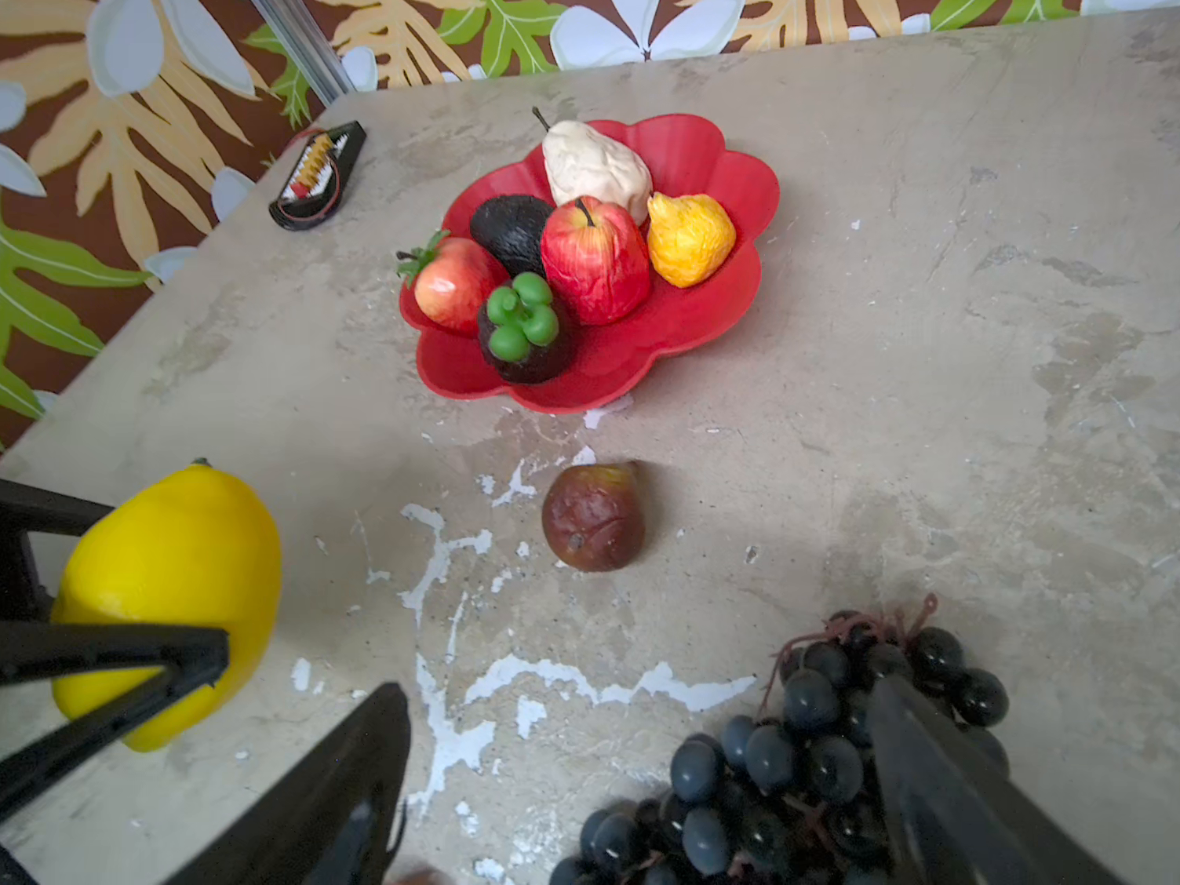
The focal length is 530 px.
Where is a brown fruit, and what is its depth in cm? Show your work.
Location: (591, 507)
Edges: (542, 520), (642, 516)
Span in pixels = √((642 - 542)² + (520 - 516)²) = 100 px
Actual span ≈ 4.9 cm
Distance from the camera = focal length · actual span / span in pixels = 530 · 4.9 / 100 = 26.0 cm
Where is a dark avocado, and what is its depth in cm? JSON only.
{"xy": [508, 223], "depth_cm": 36.4}
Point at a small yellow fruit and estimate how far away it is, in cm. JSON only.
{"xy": [691, 239], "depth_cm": 32.4}
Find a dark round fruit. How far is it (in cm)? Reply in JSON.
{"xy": [978, 697], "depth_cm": 18.8}
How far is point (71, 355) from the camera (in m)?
0.556
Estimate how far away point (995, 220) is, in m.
0.329
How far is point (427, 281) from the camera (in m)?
0.338
